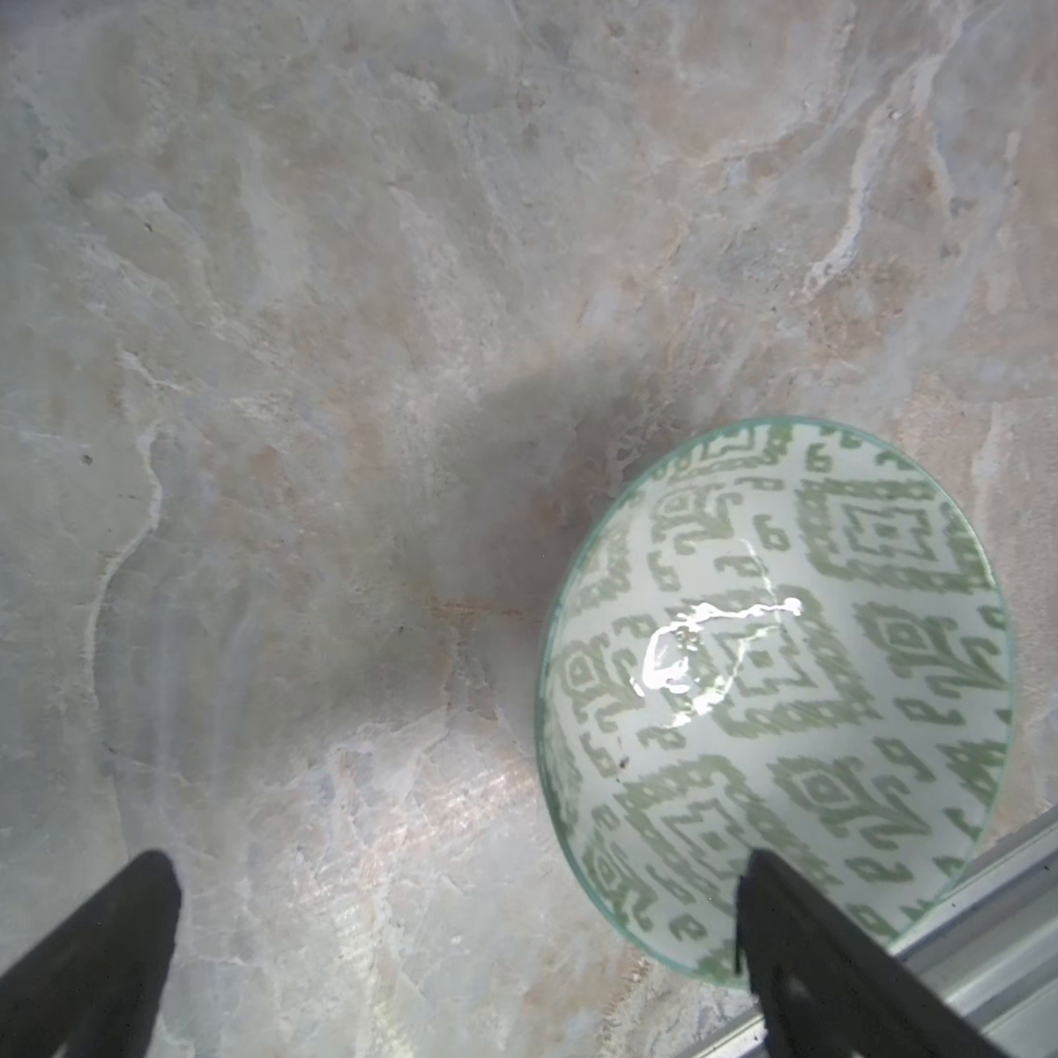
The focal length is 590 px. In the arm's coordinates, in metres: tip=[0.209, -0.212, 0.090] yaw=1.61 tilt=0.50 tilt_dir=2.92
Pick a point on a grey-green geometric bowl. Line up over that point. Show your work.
Grey-green geometric bowl: at (778, 677)
Going straight down, the gripper lands at: (414, 731)
Error right in the picture ≈ 0.107 m
Error up in the picture ≈ 0.015 m
Picture right, in the arm's axes = (cos(yaw), sin(yaw)) = (cos(1.61), sin(1.61)) = (-0.039, 0.999)
Picture up, in the arm's axes = (-sin(yaw), cos(yaw)) = (-0.999, -0.039)
Move = error right * picture right + error up * picture up = 0.107 * (-0.039, 0.999) + 0.015 * (-0.999, -0.039) = (-0.019, 0.106) m
Target = tip + move = (0.209, -0.212) + (-0.019, 0.106) = (0.190, -0.106) m
Distance to move = sqrt((-0.019)^2 + 0.106^2) = 0.108 m
Lined up before moving (within 0.02 m)? 0.108 >= 0.02, so no
